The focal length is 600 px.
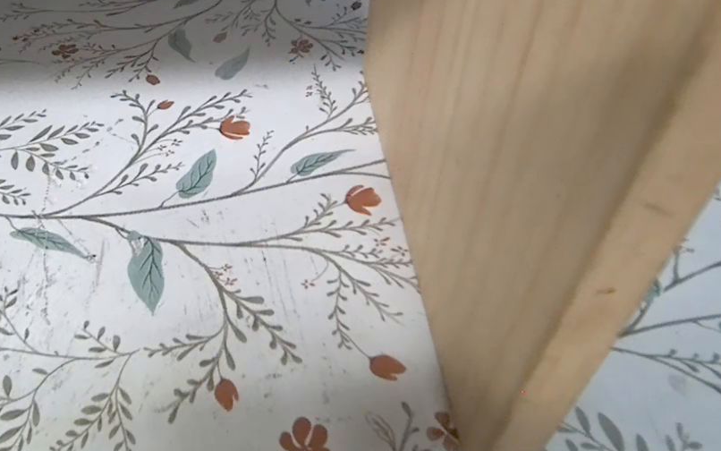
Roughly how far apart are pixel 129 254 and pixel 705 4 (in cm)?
21.0

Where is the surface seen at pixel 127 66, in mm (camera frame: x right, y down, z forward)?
(-134, -85, 321)

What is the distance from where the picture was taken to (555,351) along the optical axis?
0.15 m

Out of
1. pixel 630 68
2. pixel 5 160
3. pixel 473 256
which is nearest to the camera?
pixel 630 68

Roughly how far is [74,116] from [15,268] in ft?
0.30

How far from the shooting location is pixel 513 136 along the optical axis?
0.16m

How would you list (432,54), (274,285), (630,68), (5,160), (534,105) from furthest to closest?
1. (5,160)
2. (274,285)
3. (432,54)
4. (534,105)
5. (630,68)

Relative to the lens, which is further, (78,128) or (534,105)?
(78,128)

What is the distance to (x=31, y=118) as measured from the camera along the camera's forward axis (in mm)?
288

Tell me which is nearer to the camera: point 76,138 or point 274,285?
point 274,285

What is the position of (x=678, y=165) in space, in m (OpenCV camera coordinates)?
(0.050, -0.010, 0.115)

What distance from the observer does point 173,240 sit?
9.85 inches

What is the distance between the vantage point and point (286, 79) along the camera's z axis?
323 millimetres

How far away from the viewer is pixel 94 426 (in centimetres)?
20.0

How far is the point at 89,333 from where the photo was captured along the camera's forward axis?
0.719 feet

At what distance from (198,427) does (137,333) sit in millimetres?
42

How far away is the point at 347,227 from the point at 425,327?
1.97 inches

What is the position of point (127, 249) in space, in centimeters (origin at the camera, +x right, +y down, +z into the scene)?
(-10.0, 1.0, 24.5)

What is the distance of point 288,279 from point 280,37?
160mm

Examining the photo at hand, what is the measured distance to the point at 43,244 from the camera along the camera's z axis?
0.24 m

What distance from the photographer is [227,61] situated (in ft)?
1.08

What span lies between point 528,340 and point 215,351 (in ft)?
0.37

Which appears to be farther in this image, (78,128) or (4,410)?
(78,128)
